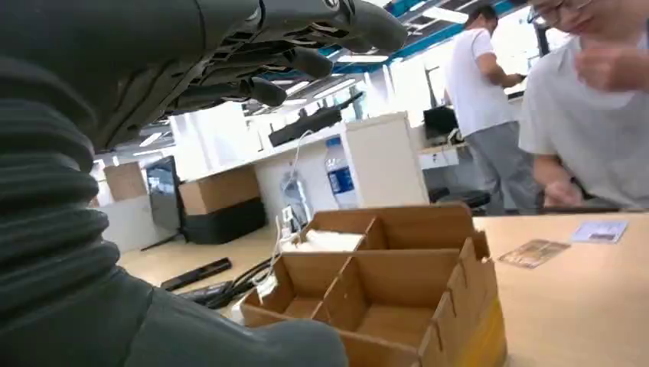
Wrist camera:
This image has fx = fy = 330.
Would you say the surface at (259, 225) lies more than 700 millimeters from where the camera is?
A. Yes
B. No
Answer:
A.
